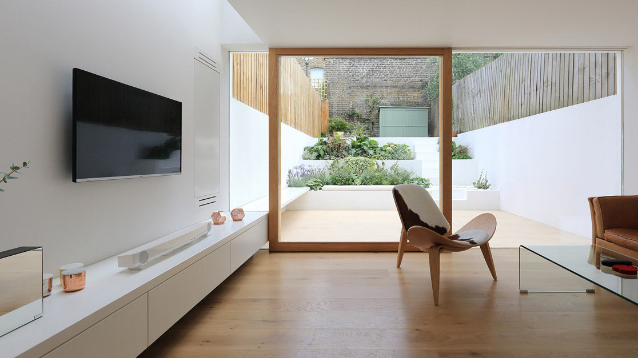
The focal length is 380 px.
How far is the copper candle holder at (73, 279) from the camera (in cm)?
178.5
